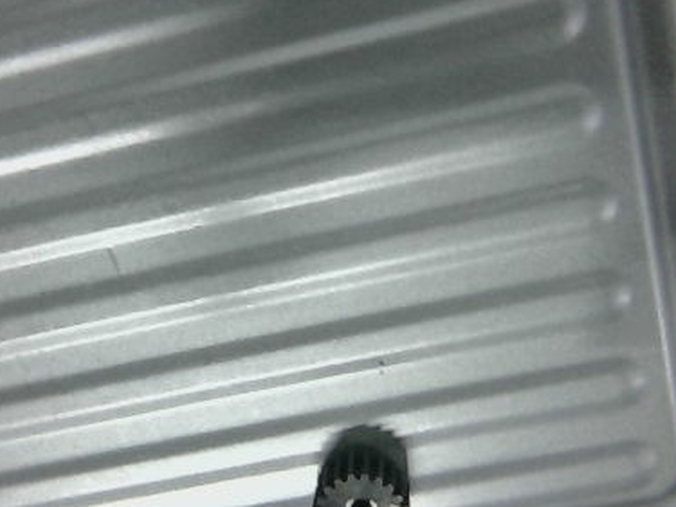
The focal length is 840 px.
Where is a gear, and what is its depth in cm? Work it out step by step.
Pixel: (361, 506)
Opposite edges: (316, 492), (408, 492)
Apparent span = 408 - 316 = 92 px
Real span ~ 2.0 cm
Depth = focal length * real span / apparent span = 840 * 2.0 / 92 = 18.3 cm
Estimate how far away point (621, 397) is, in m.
0.18
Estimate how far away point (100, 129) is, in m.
0.18
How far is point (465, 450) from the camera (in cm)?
19.1
